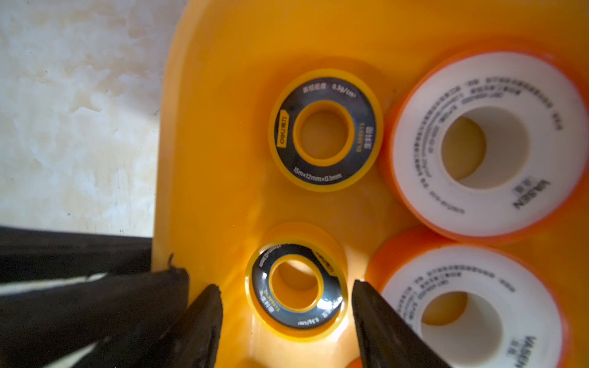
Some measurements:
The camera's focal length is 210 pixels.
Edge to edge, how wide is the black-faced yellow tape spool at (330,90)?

0.056 meters.

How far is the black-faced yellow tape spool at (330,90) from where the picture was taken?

0.103 meters.

